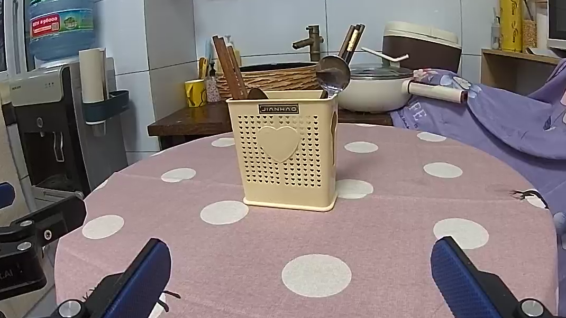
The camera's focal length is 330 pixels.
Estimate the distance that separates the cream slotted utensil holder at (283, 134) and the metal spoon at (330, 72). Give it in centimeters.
Just about 10.0 cm.
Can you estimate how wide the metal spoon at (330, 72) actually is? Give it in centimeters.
About 4.4 cm, judging by the image.
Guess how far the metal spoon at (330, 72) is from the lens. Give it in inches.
The depth is 15.8 in.
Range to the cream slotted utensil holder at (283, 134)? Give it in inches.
That's 16.5 in.
